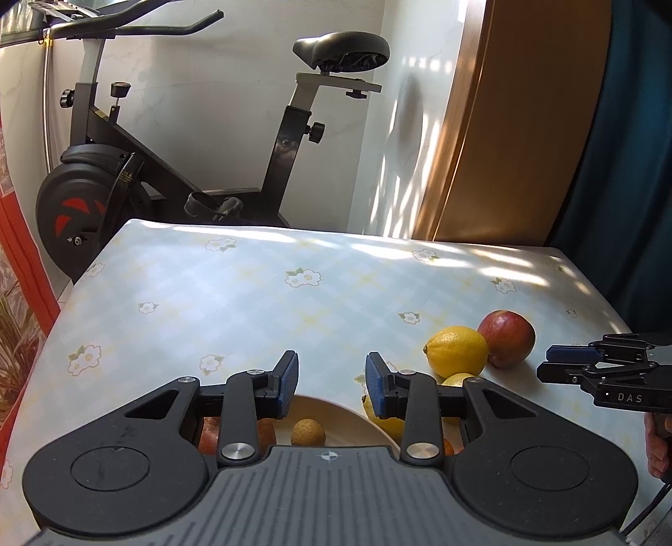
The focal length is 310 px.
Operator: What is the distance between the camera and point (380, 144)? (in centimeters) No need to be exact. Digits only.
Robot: 83
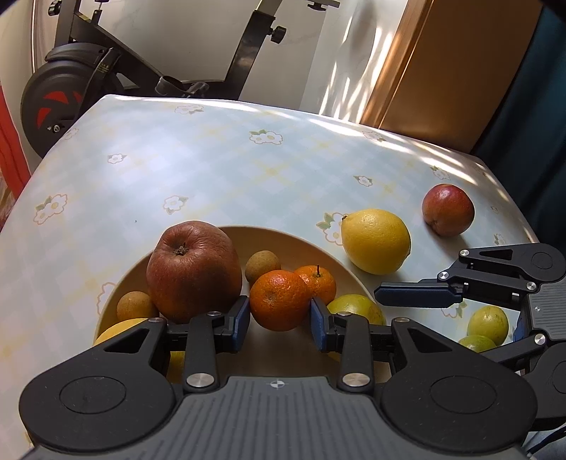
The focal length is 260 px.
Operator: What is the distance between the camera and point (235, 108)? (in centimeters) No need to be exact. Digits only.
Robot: 38
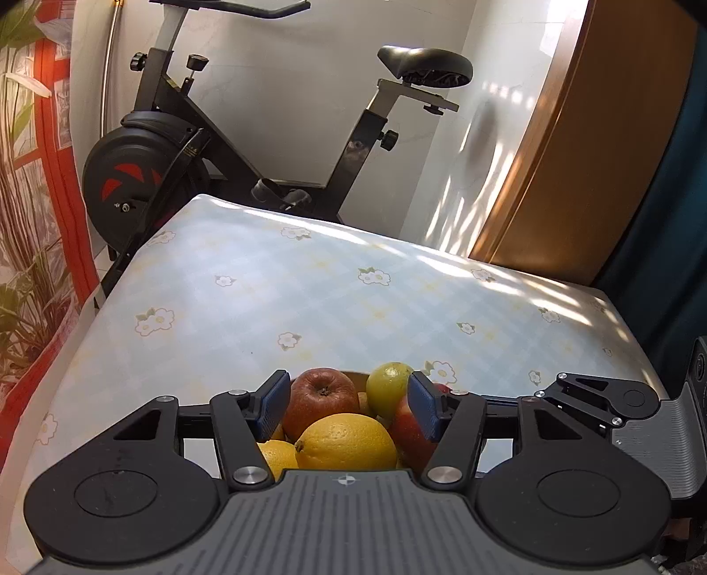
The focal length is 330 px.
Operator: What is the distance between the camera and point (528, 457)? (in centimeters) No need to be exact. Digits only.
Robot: 6
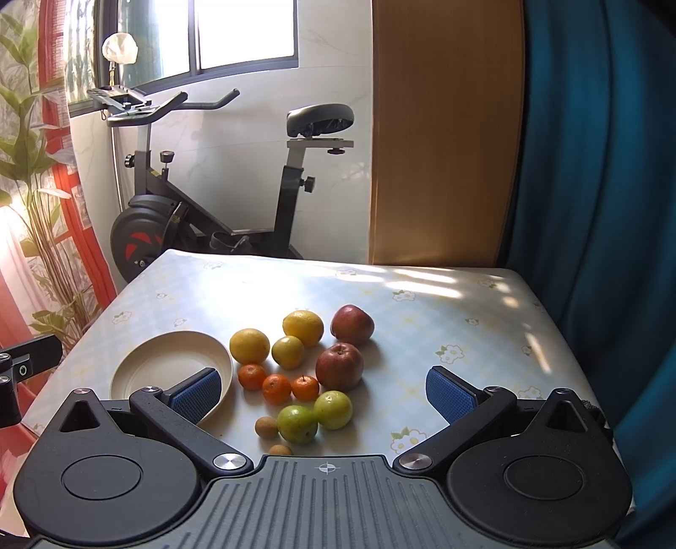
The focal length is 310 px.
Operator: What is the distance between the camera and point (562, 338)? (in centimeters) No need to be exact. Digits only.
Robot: 47
